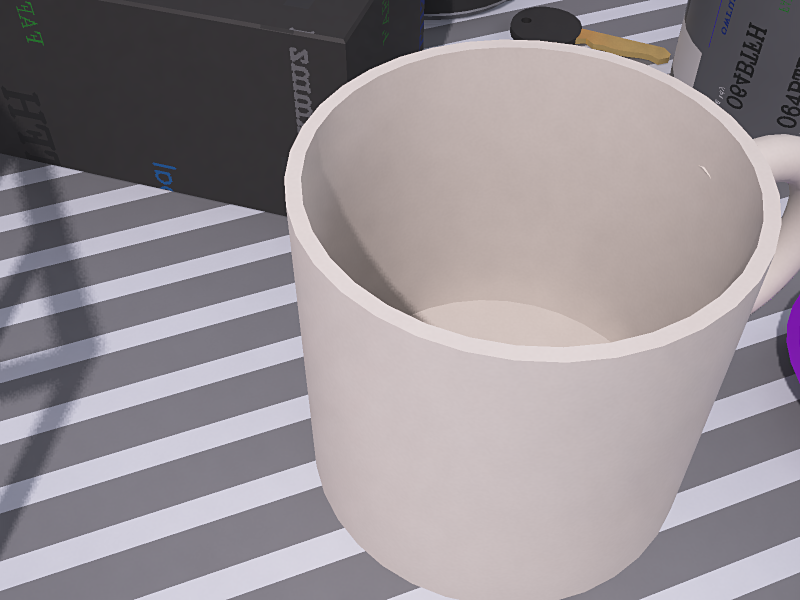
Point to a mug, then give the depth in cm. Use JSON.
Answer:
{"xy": [523, 253], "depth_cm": 24.4}

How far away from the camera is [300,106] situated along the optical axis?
25.4 centimetres

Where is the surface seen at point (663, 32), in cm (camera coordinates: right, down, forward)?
(10.0, -10.1, 35.8)

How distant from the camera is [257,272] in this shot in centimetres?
27.1

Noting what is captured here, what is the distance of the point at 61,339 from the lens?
0.833ft

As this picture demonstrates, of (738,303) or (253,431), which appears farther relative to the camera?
(253,431)

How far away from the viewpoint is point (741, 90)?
0.941 feet

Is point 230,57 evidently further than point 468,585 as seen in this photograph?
Yes

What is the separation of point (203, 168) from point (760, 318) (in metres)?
0.166

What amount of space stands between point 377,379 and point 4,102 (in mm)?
189

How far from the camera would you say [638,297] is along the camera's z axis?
230mm

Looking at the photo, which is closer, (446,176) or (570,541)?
(570,541)

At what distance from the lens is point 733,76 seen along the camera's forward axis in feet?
0.940

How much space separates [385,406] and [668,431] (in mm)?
51

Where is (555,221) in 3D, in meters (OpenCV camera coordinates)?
(0.038, -0.019, 0.233)

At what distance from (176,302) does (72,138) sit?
0.228 ft

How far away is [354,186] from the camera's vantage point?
20.6 cm

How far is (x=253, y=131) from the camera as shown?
266 millimetres
